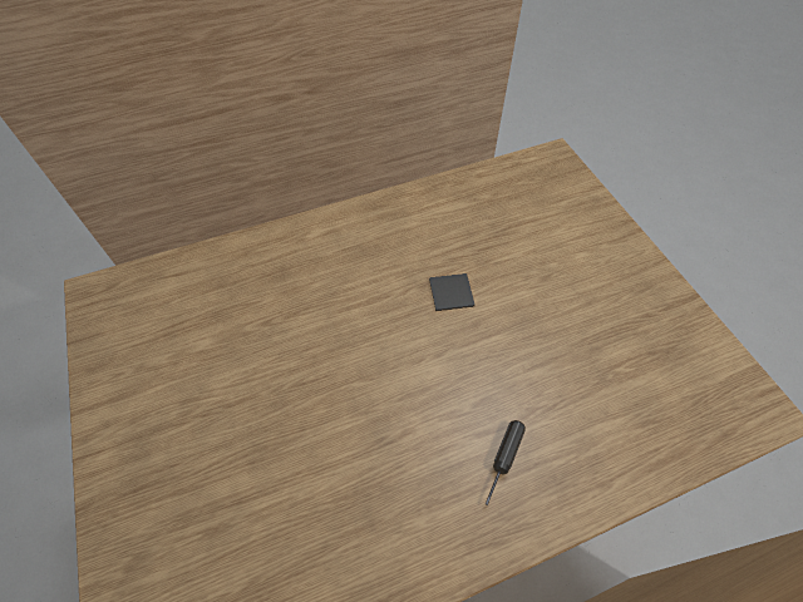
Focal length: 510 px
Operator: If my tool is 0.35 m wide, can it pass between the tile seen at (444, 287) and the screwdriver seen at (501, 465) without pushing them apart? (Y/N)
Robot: N
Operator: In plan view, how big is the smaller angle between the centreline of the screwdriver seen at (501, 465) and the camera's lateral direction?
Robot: 63°
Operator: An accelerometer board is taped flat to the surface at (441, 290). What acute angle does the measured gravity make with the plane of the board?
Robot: 90°
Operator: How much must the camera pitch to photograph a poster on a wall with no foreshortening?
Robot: 56°
